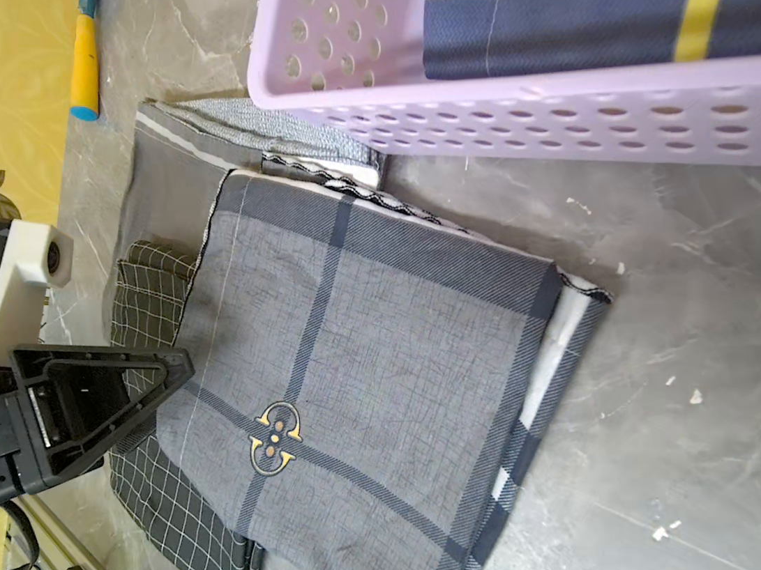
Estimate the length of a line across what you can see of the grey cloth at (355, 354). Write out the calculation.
Real size: about 18.6 cm
Endpoints: (283, 555), (406, 215)
Apparent size = sqrt((406 - 283)^2 + (555 - 215)^2) = 362 px
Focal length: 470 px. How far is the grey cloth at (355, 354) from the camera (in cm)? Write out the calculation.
Distance = focal length * real size / apparent size = 470 * 18.6 / 362 = 24.1 cm
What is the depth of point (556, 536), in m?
0.201
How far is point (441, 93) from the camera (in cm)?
15.9
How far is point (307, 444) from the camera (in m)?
0.266
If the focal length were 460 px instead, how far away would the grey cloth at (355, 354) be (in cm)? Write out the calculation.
Distance = focal length * real size / apparent size = 460 * 18.6 / 362 = 23.6 cm
